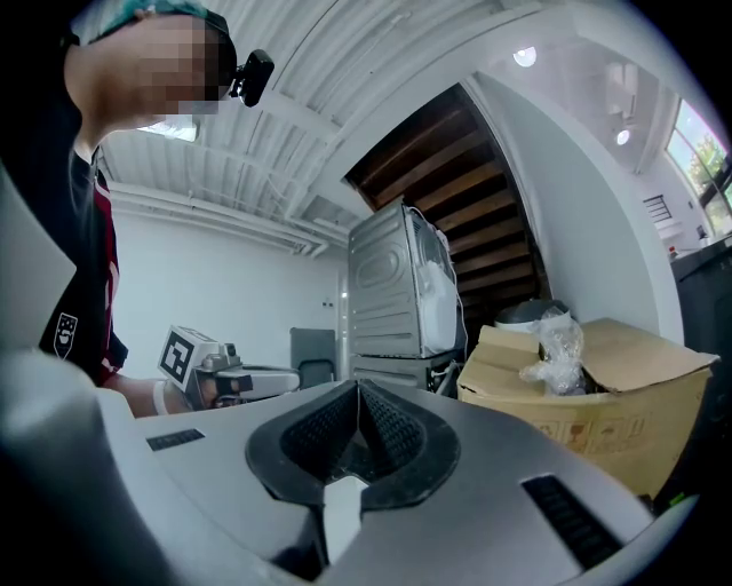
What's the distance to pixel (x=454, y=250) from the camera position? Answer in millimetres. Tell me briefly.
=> From the lens, pixel (x=454, y=250) is about 1728 millimetres away.
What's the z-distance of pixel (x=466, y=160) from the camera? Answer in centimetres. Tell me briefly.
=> Measured from the camera, pixel (x=466, y=160) is 110.8 centimetres away.
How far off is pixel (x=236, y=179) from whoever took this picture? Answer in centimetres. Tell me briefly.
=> The z-distance from the camera to pixel (x=236, y=179) is 145.0 centimetres.
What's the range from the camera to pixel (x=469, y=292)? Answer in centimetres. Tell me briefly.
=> Seen from the camera, pixel (x=469, y=292) lies at a depth of 208.0 centimetres.
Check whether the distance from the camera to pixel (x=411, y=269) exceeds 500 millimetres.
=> Yes
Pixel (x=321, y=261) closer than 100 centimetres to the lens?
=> No
